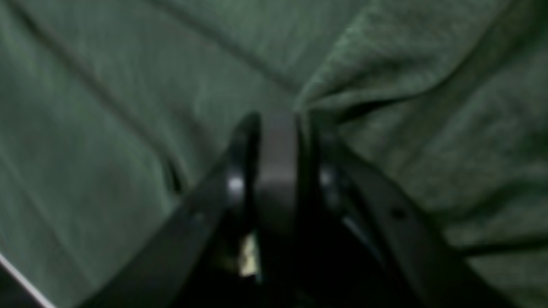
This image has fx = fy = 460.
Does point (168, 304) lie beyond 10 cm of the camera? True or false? False.
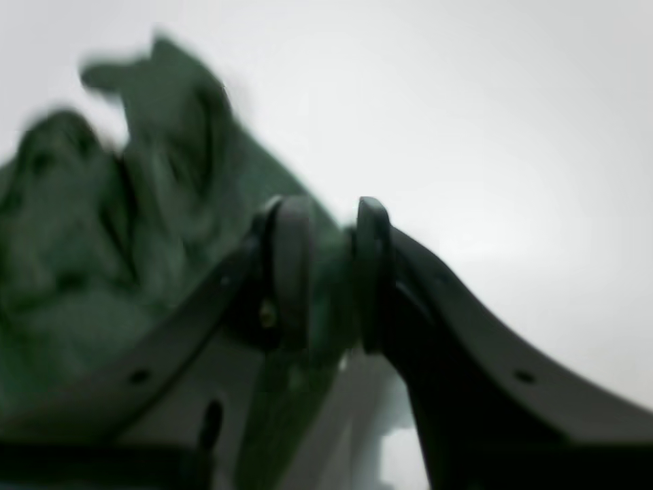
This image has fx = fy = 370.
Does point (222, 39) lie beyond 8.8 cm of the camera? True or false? True.
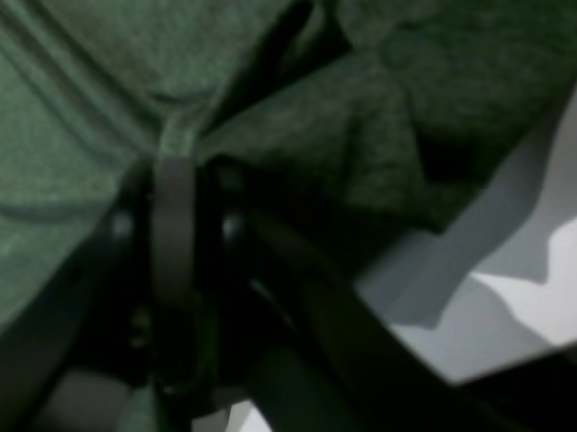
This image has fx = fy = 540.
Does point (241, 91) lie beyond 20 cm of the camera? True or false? False.
